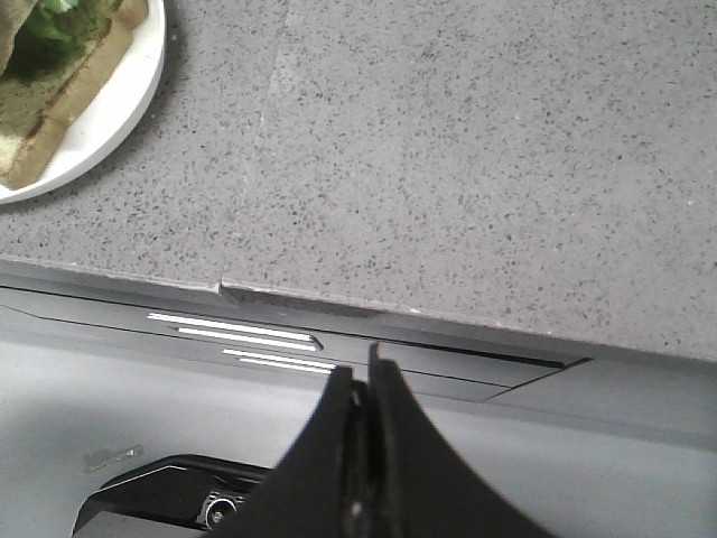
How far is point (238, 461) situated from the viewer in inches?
46.29

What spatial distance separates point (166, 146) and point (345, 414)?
0.245 meters

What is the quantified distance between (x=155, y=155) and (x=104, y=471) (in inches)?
43.80

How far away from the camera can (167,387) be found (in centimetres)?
122.0

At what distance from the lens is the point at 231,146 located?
0.295 meters

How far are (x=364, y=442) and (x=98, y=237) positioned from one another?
0.236 meters

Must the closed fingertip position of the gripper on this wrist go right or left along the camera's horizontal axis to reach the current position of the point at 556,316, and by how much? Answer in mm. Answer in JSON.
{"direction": "right", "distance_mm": 90}

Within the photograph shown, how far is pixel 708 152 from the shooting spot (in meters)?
0.275

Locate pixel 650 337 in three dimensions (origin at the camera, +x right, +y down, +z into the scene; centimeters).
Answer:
(13.3, 3.7, 25.0)

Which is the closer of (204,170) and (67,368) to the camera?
(204,170)

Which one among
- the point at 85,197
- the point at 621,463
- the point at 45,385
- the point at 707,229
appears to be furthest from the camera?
the point at 45,385

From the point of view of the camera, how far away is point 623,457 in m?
1.067

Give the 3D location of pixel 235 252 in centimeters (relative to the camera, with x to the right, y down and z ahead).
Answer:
(-6.0, -0.2, 27.6)

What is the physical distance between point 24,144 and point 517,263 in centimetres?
25.1

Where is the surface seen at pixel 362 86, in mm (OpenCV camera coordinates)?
(4, -92, 300)

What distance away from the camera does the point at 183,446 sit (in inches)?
46.90

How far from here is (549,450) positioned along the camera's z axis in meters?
1.078

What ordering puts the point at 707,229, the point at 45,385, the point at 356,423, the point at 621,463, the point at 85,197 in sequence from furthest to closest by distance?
the point at 45,385 → the point at 621,463 → the point at 85,197 → the point at 707,229 → the point at 356,423

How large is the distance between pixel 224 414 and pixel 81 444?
0.317m

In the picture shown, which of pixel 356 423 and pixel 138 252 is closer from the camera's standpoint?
pixel 356 423

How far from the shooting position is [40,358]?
1.260 meters

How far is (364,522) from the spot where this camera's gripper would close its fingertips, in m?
0.025

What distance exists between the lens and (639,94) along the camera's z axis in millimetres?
287

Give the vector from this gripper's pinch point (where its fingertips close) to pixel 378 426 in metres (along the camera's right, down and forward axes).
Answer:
(0.001, -0.004, -0.027)

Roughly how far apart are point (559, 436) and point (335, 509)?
1137 millimetres

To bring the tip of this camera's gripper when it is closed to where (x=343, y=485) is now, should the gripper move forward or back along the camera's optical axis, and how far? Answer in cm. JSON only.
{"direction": "back", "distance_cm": 4.4}
